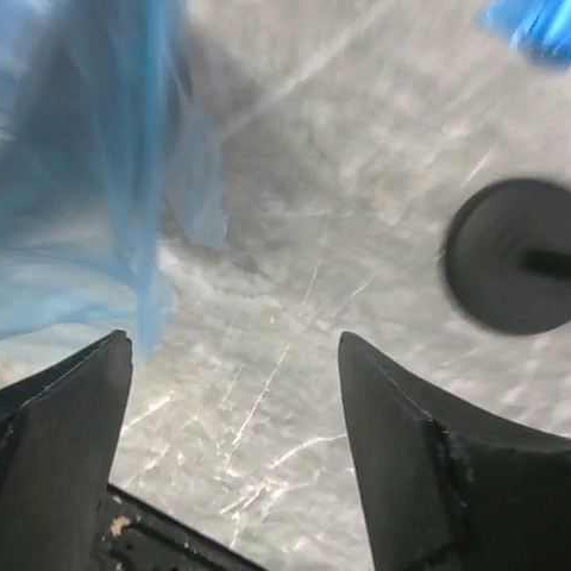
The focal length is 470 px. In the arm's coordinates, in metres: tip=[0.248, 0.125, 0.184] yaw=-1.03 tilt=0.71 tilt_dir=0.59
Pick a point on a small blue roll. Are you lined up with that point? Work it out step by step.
Small blue roll: at (548, 30)
Where the gripper would land if lowered straight down: (255, 265)
Offset right in the image ≈ 0.180 m
Offset up in the image ≈ 0.148 m
Image right, in the arm's axes = (cos(yaw), sin(yaw)) = (cos(-1.03), sin(-1.03)) = (0.515, -0.857)
Image up, in the arm's axes = (-sin(yaw), cos(yaw)) = (0.857, 0.515)
Move = offset right · image right + offset up · image up = 0.180 · (0.515, -0.857) + 0.148 · (0.857, 0.515) = (0.220, -0.078) m
Target = tip + move = (0.248, 0.125) + (0.220, -0.078) = (0.468, 0.047) m
Distance to move = √(0.220² + (-0.078)²) = 0.233 m
Lined up (within 0.02 m)? 0.233 ≥ 0.02, so no
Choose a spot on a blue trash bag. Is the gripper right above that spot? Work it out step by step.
Blue trash bag: at (33, 130)
Where the gripper would land if lowered straight down: (255, 265)
Offset right in the image ≈ -0.147 m
Offset up in the image ≈ 0.092 m
Image right, in the arm's axes = (cos(yaw), sin(yaw)) = (cos(-1.03), sin(-1.03)) = (0.515, -0.857)
Image up, in the arm's axes = (-sin(yaw), cos(yaw)) = (0.857, 0.515)
Move = offset right · image right + offset up · image up = -0.147 · (0.515, -0.857) + 0.092 · (0.857, 0.515) = (0.003, 0.173) m
Target = tip + move = (0.248, 0.125) + (0.003, 0.173) = (0.251, 0.298) m
Distance to move = √(0.003² + 0.173²) = 0.173 m
Lined up (within 0.02 m)? 0.173 ≥ 0.02, so no
